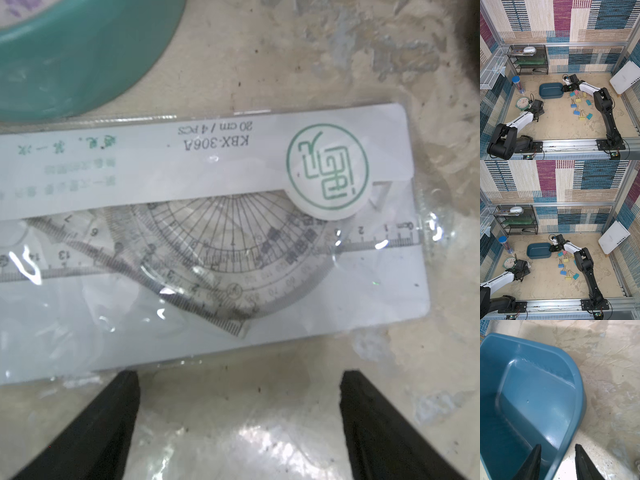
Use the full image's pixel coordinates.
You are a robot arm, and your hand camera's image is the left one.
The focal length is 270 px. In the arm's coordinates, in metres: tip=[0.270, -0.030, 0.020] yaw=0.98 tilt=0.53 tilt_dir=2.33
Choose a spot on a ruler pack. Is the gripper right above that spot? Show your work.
Ruler pack: at (160, 246)
Going straight down, the gripper lands at: (245, 377)
Gap right in the picture ≈ -0.030 m
Gap up in the picture ≈ 0.045 m
Picture right, in the arm's axes = (cos(yaw), sin(yaw)) = (cos(0.98), sin(0.98)) = (0.557, 0.830)
Picture up, in the arm's axes = (-sin(yaw), cos(yaw)) = (-0.830, 0.557)
Move = gap right × picture right + gap up × picture up = -0.030 × (0.557, 0.830) + 0.045 × (-0.830, 0.557) = (-0.054, 0.000) m
Target = tip + move = (0.270, -0.030) + (-0.054, 0.000) = (0.216, -0.030) m
Length of the move = √((-0.054)² + 0.000²) = 0.054 m
Lined up (within 0.02 m)? 0.054 ≥ 0.02, so no
